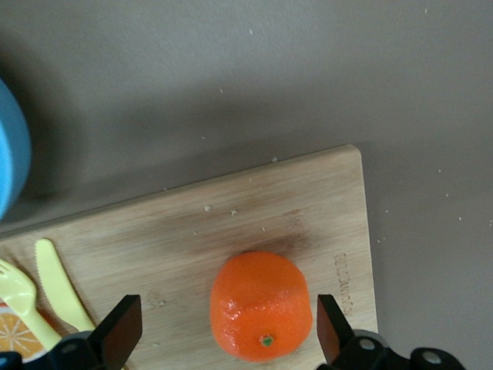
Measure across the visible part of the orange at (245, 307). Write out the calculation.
Physical size ≈ 6.8 cm
Endpoints: (209, 313), (309, 299)
Size in the image = √((309 − 209)² + (313 − 299)²) = 101 px
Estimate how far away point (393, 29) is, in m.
0.197
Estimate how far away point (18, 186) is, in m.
0.168
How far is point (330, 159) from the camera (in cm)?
20.9
